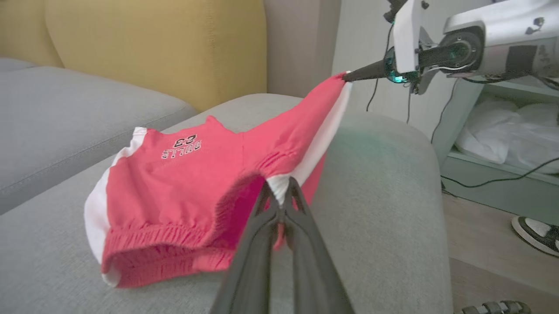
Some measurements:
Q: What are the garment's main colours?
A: Pinkish red and white
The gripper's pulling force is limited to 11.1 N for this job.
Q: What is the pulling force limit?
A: The pulling force limit is 11.1 N.
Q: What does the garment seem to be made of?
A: Soft fabric
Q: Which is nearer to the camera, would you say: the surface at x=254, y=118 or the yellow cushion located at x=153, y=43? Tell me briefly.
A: The surface at x=254, y=118, it seems.
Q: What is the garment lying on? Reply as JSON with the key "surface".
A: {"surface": "sofa"}
